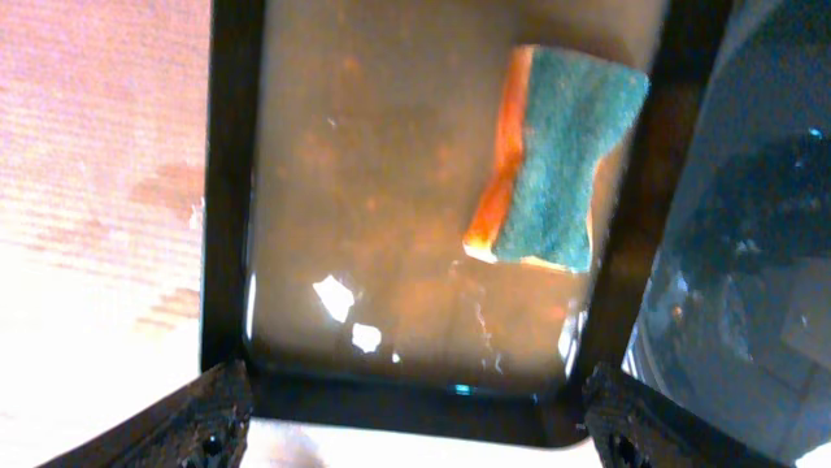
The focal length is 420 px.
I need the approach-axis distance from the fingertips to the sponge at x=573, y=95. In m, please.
0.112 meters
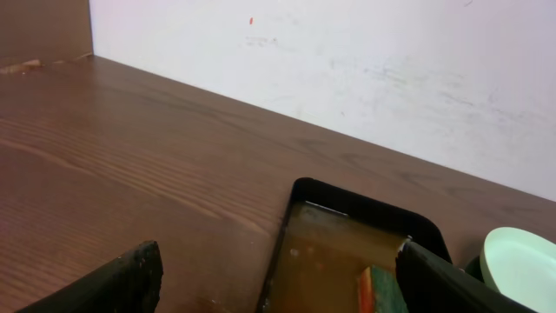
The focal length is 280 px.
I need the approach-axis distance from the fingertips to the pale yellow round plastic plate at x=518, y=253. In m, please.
0.203 meters
